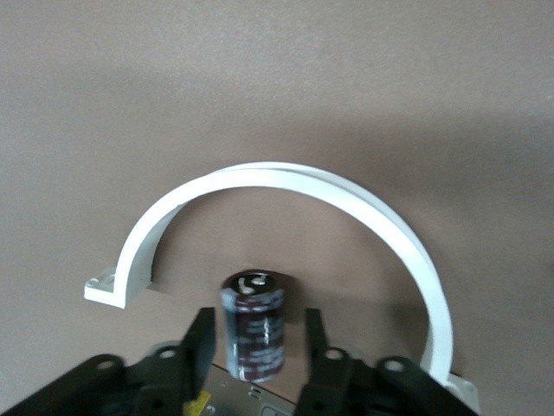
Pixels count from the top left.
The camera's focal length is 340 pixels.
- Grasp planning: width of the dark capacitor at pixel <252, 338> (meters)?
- I'd say 0.027 meters.
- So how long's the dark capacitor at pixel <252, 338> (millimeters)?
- Around 52 millimeters, longest side.
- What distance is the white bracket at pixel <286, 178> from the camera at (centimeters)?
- Looks like 13.0 centimeters.
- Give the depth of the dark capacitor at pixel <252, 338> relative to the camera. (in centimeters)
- Its depth is about 14.9 centimeters.
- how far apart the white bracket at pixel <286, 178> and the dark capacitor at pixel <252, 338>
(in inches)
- About 2.9 inches.
